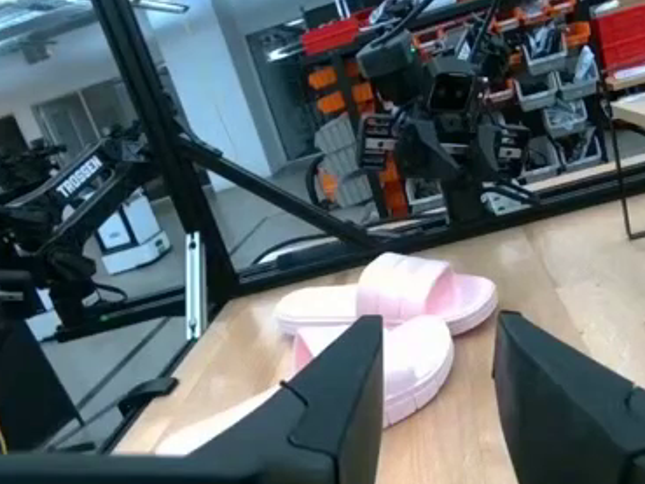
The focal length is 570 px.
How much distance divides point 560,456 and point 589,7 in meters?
2.46

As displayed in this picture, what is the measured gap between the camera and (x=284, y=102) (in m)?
5.41

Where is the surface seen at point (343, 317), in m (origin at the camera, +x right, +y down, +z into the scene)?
(0.024, 0.081, 0.612)

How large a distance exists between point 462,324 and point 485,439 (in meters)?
0.15

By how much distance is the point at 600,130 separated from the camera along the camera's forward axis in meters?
2.12

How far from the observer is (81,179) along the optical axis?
83.2 cm

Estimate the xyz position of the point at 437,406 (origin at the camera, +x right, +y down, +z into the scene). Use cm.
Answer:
(8.8, 12.4, 42.1)

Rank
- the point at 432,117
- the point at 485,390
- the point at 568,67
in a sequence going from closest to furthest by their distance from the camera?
the point at 485,390 → the point at 432,117 → the point at 568,67

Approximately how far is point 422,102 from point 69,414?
8.332ft

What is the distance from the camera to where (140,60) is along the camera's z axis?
2.400 ft

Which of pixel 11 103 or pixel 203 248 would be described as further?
pixel 11 103

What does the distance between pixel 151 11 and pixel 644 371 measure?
557.9 centimetres

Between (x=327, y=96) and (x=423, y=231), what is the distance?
2.07m

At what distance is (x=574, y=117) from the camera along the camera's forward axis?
2090 millimetres

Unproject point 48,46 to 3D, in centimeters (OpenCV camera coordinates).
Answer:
(-225.5, -162.3, 491.8)

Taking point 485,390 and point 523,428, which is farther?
point 485,390

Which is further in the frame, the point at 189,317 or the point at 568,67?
the point at 568,67

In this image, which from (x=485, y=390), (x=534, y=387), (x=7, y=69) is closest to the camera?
(x=534, y=387)

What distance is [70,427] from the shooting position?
2650 millimetres

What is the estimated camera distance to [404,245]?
756 millimetres

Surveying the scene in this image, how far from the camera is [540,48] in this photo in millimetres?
2025

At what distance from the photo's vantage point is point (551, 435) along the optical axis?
2.92 inches

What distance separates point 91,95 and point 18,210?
4619 millimetres
